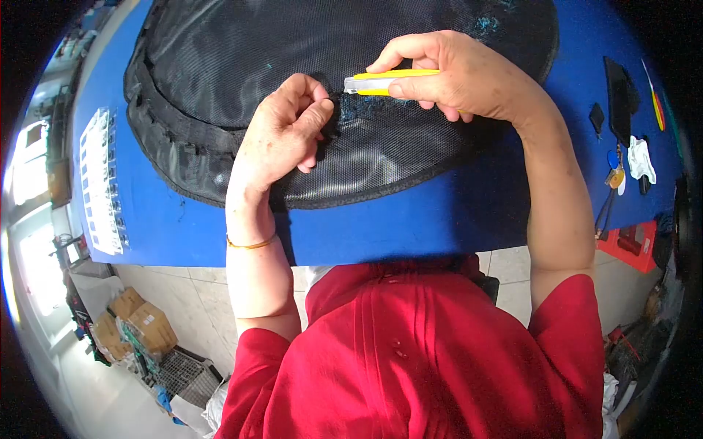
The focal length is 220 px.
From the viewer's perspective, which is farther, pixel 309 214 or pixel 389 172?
pixel 309 214

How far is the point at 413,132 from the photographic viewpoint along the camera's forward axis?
220 millimetres

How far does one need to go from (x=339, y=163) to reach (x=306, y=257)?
0.133 metres

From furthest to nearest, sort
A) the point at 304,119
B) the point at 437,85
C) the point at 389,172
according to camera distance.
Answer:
the point at 389,172 → the point at 304,119 → the point at 437,85

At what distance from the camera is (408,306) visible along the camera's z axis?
0.202m

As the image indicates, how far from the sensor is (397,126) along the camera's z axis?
220mm

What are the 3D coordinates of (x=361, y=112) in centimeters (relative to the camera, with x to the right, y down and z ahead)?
(1.4, -12.7, 22.1)

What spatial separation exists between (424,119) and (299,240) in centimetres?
21.4

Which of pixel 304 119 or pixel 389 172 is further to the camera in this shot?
pixel 389 172

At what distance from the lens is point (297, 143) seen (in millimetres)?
181

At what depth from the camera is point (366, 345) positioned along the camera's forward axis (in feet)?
0.568

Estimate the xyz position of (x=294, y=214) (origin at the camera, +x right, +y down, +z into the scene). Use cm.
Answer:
(-6.8, -1.8, 27.8)

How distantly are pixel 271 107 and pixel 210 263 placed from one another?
0.293 m

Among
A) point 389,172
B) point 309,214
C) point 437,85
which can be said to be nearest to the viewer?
point 437,85

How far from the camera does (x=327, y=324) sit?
0.202 meters

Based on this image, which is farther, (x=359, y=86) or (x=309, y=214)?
(x=309, y=214)

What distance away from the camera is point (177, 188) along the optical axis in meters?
0.295

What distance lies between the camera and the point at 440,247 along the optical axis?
26.1cm

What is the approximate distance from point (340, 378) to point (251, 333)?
159 millimetres

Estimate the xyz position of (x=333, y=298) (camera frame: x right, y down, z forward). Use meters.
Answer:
(-0.025, 0.116, 0.359)

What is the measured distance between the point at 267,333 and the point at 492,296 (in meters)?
0.414

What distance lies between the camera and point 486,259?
0.931m

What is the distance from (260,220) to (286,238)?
65 millimetres
